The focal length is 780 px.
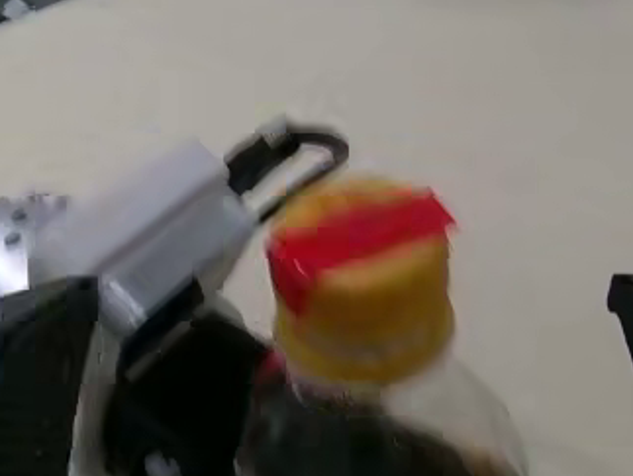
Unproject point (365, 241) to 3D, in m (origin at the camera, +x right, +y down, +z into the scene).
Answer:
(0.008, 0.001, 0.130)

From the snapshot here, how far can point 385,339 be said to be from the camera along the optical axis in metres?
0.130

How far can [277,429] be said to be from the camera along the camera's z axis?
0.156 m

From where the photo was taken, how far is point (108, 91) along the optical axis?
590 millimetres

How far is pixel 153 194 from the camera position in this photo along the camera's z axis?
16.7cm

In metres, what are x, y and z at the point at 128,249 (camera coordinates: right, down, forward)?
(-0.040, 0.003, 0.162)

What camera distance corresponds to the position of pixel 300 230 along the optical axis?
0.133 m

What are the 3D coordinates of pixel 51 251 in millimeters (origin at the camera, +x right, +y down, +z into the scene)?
(-55, 3, 159)

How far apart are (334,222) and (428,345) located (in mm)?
27

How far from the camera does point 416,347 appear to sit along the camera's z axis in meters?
0.134

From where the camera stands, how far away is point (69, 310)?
0.091m

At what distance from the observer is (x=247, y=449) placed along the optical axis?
6.41 inches

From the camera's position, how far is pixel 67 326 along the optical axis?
0.090 metres

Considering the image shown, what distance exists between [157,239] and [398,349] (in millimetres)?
62
